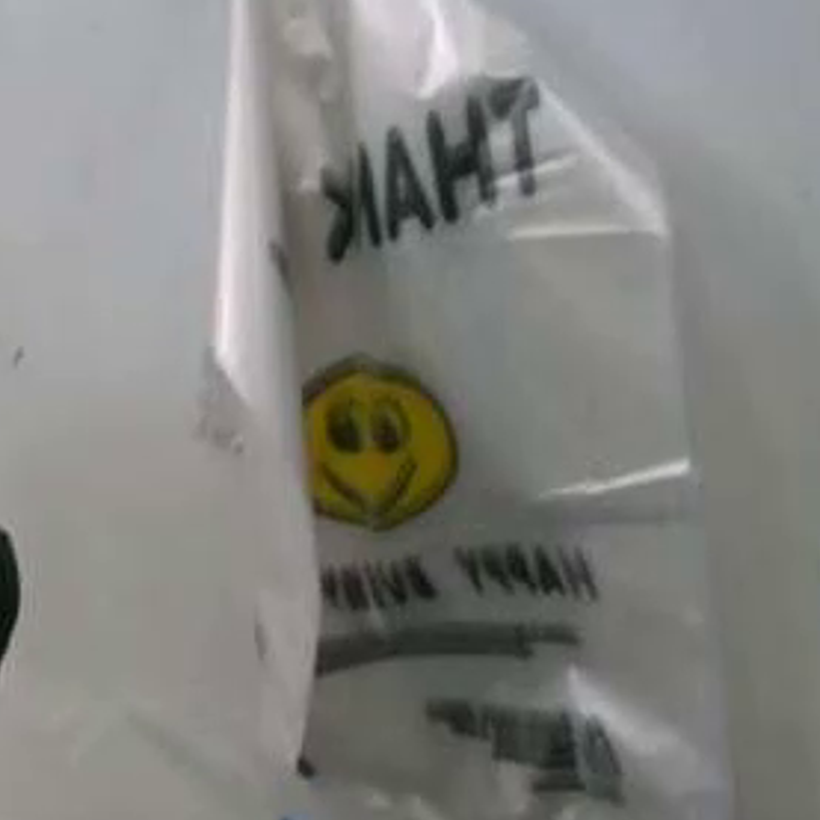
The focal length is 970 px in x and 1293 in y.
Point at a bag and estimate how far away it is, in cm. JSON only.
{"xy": [519, 676], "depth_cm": 45.4}
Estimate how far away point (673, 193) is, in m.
0.391
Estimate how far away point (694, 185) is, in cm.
38.7
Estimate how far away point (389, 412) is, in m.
0.453
